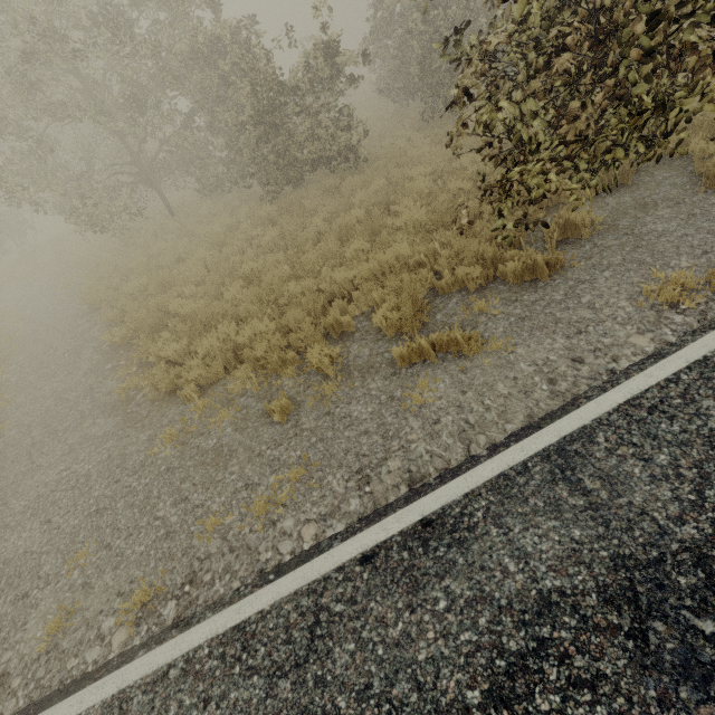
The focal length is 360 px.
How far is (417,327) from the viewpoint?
5.05m

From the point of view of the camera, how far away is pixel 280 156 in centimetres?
1143

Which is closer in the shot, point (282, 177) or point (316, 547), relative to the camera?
point (316, 547)

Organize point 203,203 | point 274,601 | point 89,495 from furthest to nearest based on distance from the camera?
point 203,203
point 89,495
point 274,601

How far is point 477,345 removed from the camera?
450cm

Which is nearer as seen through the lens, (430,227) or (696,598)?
(696,598)

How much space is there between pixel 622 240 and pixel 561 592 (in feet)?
16.1

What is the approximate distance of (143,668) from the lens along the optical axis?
2.95 m

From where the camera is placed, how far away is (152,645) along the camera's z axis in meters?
3.10

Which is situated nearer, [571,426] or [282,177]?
[571,426]

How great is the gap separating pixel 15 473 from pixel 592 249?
10216mm

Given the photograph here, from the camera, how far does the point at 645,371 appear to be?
339 cm

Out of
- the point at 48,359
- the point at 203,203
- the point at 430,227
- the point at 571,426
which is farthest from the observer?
the point at 203,203

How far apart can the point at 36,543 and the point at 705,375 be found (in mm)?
7710

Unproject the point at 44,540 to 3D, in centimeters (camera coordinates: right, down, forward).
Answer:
(-406, 237, 463)

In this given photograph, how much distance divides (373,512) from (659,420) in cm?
258

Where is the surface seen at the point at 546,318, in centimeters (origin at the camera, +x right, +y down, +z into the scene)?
(239, -49, 451)

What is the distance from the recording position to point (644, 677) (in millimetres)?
1979

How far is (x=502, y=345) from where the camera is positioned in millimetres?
4434

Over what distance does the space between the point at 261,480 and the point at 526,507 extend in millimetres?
2793

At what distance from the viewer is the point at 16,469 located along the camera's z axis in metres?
6.40

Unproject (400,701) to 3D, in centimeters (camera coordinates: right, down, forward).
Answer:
(27, 216, 225)

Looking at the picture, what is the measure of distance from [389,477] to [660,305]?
3.64 meters
